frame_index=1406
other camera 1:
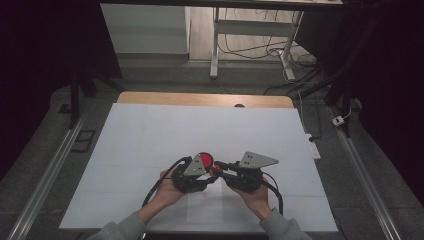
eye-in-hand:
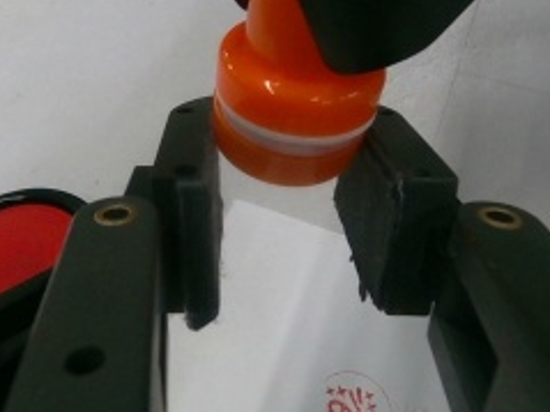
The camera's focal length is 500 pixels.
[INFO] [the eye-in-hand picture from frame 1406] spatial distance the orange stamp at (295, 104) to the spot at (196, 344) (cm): 11.0
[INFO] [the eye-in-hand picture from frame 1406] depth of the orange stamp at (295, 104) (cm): 7.5
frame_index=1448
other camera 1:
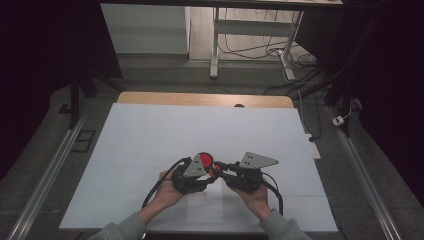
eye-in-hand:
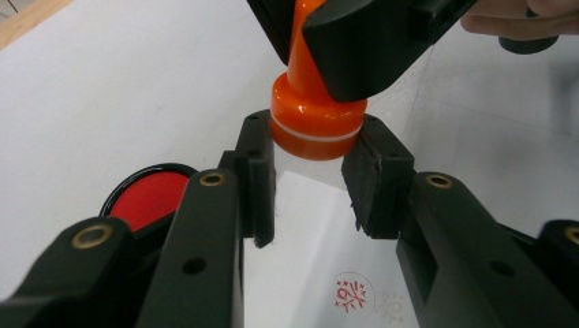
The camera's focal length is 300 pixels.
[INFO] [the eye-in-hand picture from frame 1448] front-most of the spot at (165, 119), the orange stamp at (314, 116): orange stamp at (314, 116)
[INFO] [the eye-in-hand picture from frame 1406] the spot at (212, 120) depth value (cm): 9.1
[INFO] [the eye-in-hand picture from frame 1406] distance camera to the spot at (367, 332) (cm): 16.4
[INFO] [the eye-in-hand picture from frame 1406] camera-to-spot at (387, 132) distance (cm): 9.5
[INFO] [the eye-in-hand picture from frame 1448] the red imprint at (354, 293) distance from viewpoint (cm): 15.1
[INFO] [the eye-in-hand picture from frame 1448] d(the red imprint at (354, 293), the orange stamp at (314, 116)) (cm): 10.9
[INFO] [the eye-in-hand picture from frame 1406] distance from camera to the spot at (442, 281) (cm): 8.5
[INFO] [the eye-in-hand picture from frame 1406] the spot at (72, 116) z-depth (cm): 21.2
